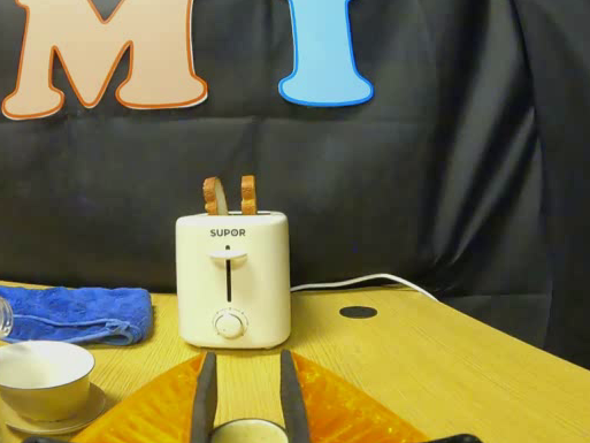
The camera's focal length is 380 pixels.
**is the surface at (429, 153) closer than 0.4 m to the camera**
No

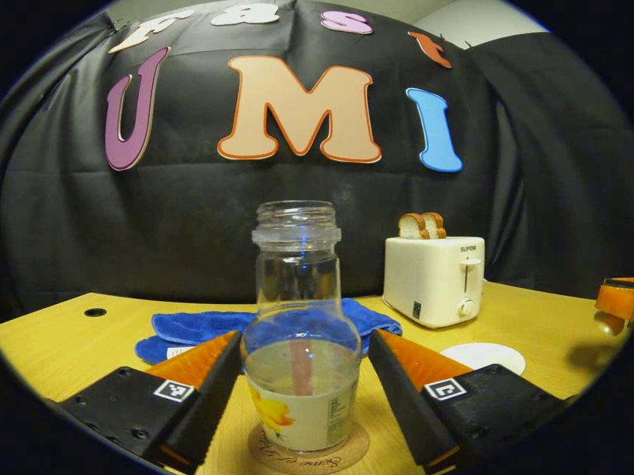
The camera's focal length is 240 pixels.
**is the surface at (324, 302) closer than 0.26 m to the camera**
Yes

